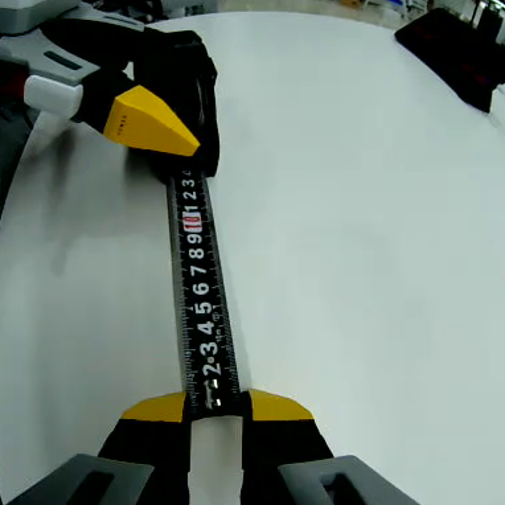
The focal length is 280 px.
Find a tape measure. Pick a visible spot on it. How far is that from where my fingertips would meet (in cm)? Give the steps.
Where the fingertips would meet: pixel (226, 379), depth ~ 12.5 cm
Tape measure: pixel (212, 389), depth ~ 10.4 cm
Forward = object depth - fingertip depth = 10.4 - 12.5 = -2.1 cm
Right of the fingertips ~ -0.6 cm
Down from the fingertips ~ -0.6 cm
Straight-line distance = sqrt(forward**2 + right**2 + down**2) = sqrt((-2.1)**2 + (-0.6)**2 + (-0.6)**2) = 2.3 cm
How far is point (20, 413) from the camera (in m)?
0.115
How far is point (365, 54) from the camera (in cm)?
28.1
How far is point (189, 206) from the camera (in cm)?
16.1
